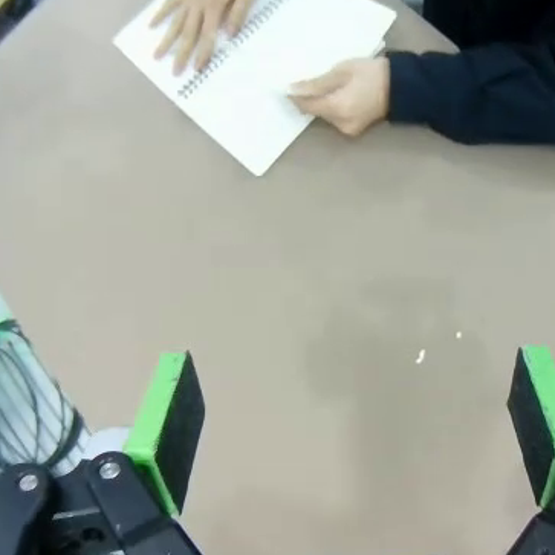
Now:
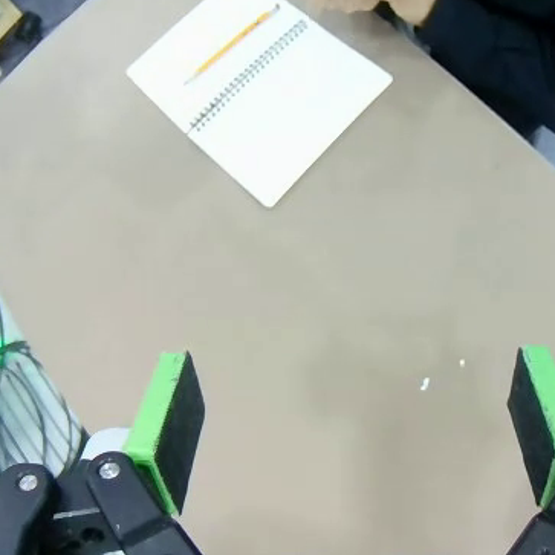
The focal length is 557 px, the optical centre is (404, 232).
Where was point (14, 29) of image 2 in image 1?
[5, 7]
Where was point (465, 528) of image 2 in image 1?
[463, 504]
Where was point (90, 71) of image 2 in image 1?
[77, 42]
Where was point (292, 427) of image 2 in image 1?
[285, 402]
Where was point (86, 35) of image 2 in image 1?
[73, 7]
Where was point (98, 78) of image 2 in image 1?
[85, 49]
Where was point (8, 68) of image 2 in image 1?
out of view
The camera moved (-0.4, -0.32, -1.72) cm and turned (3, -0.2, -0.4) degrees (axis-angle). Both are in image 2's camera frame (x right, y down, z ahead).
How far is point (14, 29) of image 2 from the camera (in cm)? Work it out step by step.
Match in image 1: (5, 7)
Lens distortion: too large to triangulate
Depth by eye ≈ 159.2 cm
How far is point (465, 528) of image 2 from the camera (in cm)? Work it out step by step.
Match in image 1: (463, 504)
Lens distortion: too large to triangulate
Depth by eye ≈ 51.6 cm
